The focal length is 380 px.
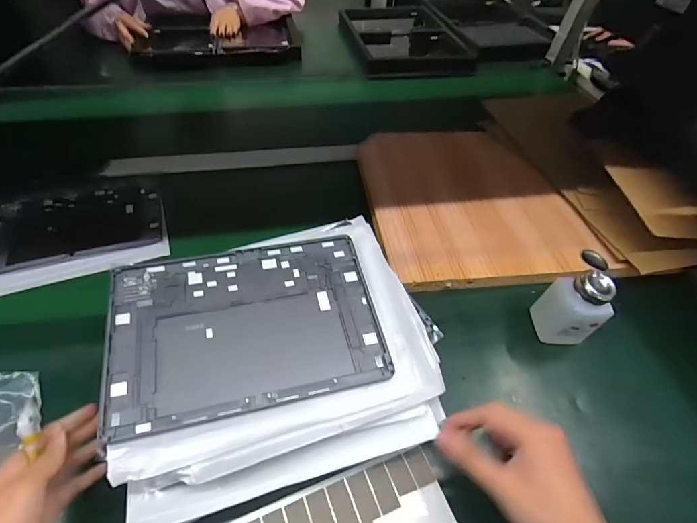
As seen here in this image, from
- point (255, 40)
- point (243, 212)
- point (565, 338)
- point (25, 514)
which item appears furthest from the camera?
point (255, 40)

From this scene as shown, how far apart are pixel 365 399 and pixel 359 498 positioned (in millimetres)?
116

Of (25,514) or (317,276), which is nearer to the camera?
(25,514)

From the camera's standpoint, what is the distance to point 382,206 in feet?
1.990

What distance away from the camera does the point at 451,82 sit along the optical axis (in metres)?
1.215

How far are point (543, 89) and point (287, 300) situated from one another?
1.084m

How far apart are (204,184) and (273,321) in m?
0.401

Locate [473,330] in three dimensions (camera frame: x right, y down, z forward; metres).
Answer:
(0.169, 0.093, 0.523)

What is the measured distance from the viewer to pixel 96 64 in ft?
3.301

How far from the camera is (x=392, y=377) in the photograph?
0.358m

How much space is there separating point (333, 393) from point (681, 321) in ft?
1.805

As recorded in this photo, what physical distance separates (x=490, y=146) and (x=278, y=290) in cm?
55.6

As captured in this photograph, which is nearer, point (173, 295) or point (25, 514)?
point (25, 514)

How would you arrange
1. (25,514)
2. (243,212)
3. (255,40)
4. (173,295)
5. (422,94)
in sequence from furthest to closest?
(422,94) > (255,40) > (243,212) > (173,295) > (25,514)

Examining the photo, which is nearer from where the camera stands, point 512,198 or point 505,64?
point 512,198

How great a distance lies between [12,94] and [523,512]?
0.995 meters

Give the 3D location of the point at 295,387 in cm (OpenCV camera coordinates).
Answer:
(-4.9, 11.4, 34.2)

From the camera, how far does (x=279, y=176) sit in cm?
71.7

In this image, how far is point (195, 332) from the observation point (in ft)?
1.173

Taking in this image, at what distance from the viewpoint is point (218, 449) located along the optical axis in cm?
30.5

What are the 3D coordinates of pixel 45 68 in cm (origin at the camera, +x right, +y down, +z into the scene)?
(-72.4, -45.9, 84.9)

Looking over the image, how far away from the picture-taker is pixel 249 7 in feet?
3.481

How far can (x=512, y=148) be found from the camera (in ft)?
2.469
